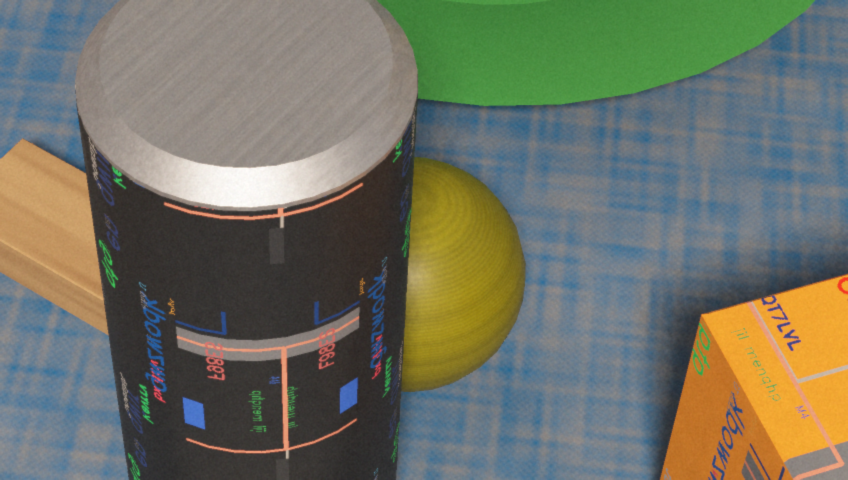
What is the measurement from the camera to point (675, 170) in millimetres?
473

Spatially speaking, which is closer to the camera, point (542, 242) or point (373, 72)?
point (373, 72)

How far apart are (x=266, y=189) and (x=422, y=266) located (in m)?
0.106

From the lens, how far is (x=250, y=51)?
0.306m

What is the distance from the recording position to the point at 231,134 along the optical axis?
11.61 inches

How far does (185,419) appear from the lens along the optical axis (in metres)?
0.339

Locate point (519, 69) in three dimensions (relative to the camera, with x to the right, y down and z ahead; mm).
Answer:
(23, -41, 474)

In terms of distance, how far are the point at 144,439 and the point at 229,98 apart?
0.082 metres

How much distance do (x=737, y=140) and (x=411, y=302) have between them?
12.2 centimetres

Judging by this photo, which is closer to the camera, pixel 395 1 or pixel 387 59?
pixel 387 59

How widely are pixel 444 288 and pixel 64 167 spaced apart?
0.341 ft

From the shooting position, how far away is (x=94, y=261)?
43.2cm

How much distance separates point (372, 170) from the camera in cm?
29.8

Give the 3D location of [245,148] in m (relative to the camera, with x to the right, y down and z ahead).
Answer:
(-0.026, -0.014, 0.293)

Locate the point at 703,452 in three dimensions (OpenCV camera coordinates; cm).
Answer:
(5.3, 4.0, 37.3)

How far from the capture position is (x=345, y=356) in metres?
0.330

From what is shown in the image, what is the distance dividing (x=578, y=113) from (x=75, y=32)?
0.126 m

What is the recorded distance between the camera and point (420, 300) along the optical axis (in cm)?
39.4

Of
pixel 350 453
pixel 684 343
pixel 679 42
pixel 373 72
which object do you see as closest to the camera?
pixel 373 72

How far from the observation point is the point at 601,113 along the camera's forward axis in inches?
19.03

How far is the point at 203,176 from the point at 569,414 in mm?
158

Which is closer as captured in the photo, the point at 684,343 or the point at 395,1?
the point at 684,343

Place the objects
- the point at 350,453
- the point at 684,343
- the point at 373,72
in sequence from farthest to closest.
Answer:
the point at 684,343 > the point at 350,453 > the point at 373,72
